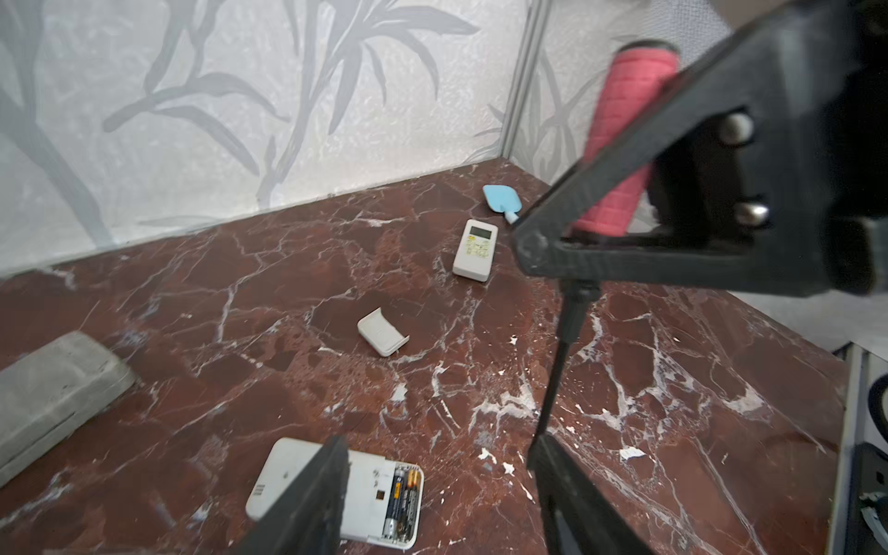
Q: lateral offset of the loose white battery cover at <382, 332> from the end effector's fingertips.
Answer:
left by 6.8 centimeters
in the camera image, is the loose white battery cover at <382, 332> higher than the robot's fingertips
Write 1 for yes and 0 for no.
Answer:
1
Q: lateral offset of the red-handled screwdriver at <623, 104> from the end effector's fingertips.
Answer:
right by 5.7 centimeters
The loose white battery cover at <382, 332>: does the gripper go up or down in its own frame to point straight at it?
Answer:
down
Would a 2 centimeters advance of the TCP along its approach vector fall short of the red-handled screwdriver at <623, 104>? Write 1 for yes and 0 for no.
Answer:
1
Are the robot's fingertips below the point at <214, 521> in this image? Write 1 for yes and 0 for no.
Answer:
0
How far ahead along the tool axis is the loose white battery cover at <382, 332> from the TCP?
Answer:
24.4 centimeters
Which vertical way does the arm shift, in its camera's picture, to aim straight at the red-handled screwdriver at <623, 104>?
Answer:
up
